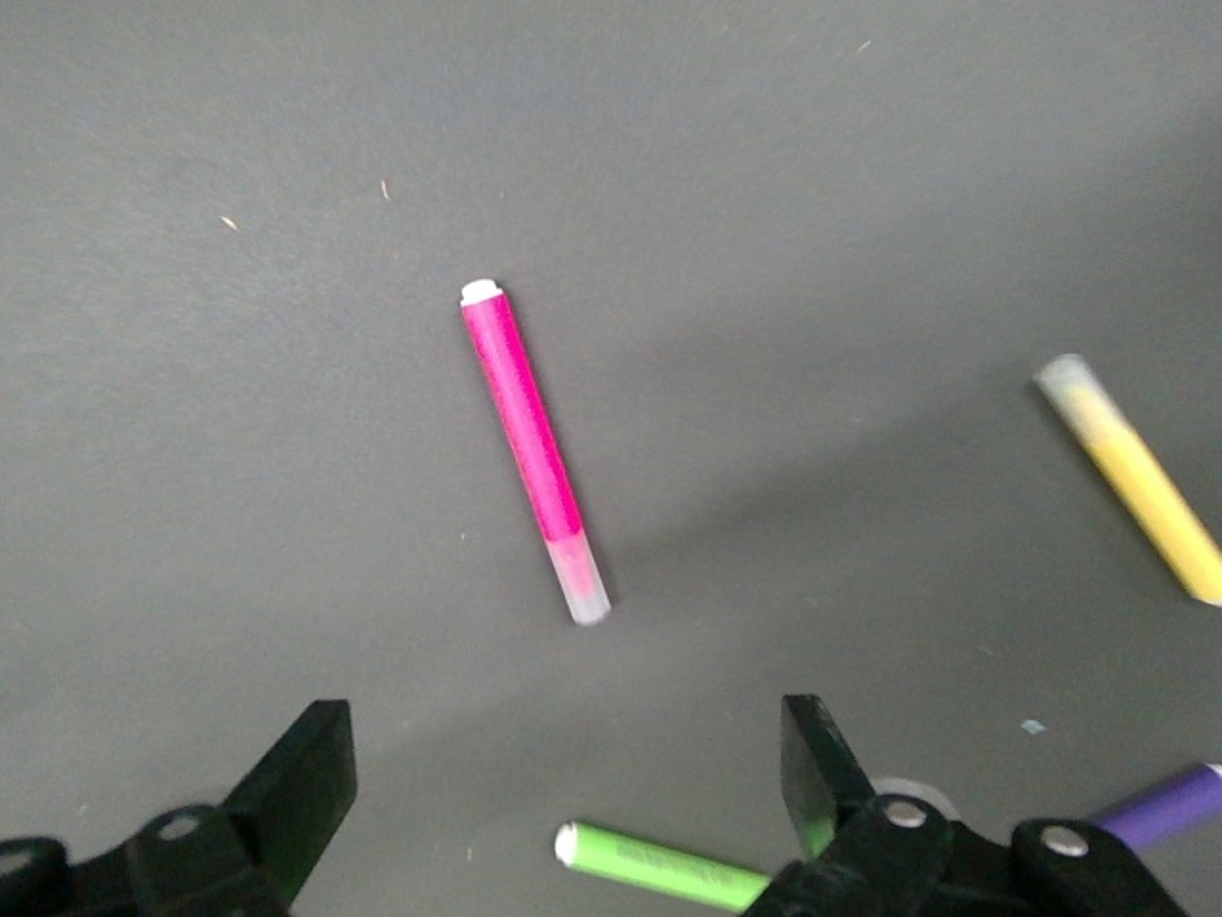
How wide must the gripper open to fit around the pink marker? In meters, please.

Just about 0.017 m.

Sanity check: how long is the pink marker really? In meters, please.

Best guess, 0.137 m.

Could you estimate how far the pink marker is from the camera? In meters, please.

I'd estimate 0.273 m.

